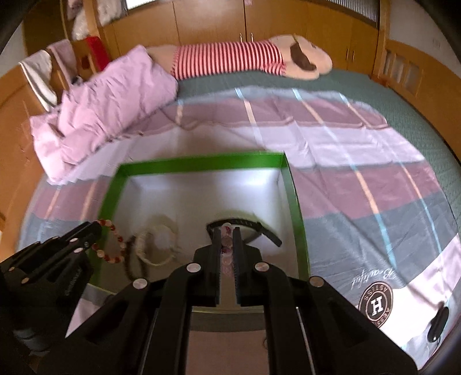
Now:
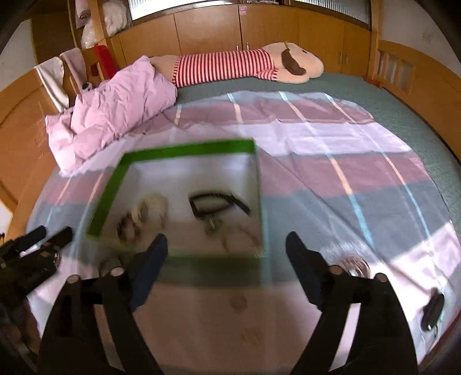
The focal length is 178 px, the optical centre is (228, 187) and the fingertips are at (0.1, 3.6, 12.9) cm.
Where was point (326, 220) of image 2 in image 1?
[357, 246]
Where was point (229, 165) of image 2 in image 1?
[250, 182]
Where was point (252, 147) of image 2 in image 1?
[282, 162]
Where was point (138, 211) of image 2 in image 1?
[142, 240]
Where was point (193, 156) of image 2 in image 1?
[206, 171]
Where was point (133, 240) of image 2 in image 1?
[140, 275]
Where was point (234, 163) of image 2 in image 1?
[256, 179]
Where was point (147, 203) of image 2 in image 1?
[153, 230]
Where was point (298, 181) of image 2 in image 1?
[327, 199]
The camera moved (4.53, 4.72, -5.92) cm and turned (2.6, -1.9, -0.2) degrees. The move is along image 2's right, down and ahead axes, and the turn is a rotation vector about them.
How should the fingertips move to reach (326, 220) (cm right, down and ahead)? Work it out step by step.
In image 1: (357, 246)
Lens distortion: too large to triangulate
Estimated depth ≈ 25.9 cm
Right of the camera ≈ 16.2 cm
Down from the camera ≈ 5.4 cm
Offset = (right, down, depth) - fingertips = (16.2, 5.4, 25.9) - (0.1, 3.6, 12.9) = (16.1, 1.8, 13.0) cm
Is that point where the fingertips would close? no
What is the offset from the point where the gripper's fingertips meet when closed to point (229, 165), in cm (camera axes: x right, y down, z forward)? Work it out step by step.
In image 1: (250, 182)
Lens distortion: small
With the camera's turn undone = (250, 182) rotated by (-2.6, 1.9, 0.2) degrees = (256, 190)
Parallax in x = 256 - 229 = 27 px
Pixels from centre = 256 - 228 = 28 px
Depth = (focal length · move right - pixels from centre · move ahead) / parallax = (178 · 4.53 - 28 · (-5.92)) / 27 = (806.34 - (-165.76)) / 27 = 972.1 / 27 = 36.0 cm
Right of the camera = (x - centre x) · depth / focal length = (229 - 228) · 36.0 / 178 = 0.2 cm
Down from the camera = (y - centre y) · depth / focal length = (165 - 187) · 36.0 / 178 = -4.4 cm
Offset = (right, down, depth) - fingertips = (0.2, -4.4, 36.0) - (0.1, 3.6, 12.9) = (0.1, -8.0, 23.1) cm
Is that point where the fingertips would close? no
